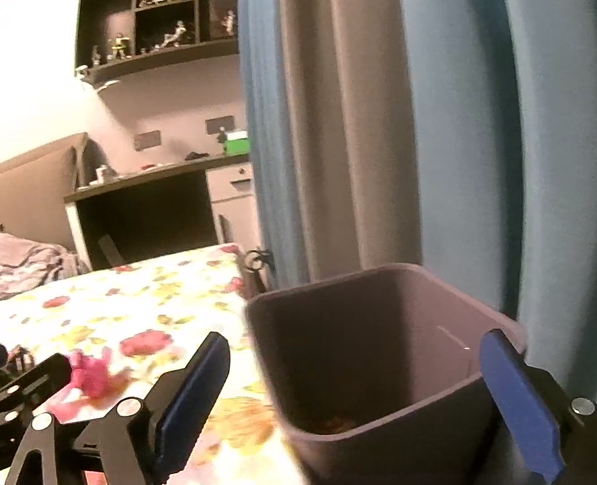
| camera depth of the grey plastic rectangular bin at (x=383, y=373) | 47.3 centimetres |
| camera depth of pixel (x=368, y=118) | 41.6 centimetres |
| depth at pixel (x=205, y=360) | 9.3 centimetres |
| depth of pixel (x=67, y=244) | 156.0 centimetres |
| range to pixel (x=191, y=412) | 8.0 centimetres |
| dist the grey plastic rectangular bin at (x=383, y=373) to pixel (x=287, y=130) | 46.1 centimetres |
| pixel (x=587, y=133) depth value | 15.1 centimetres |
| pixel (x=158, y=239) distance from viewpoint | 170.2 centimetres |
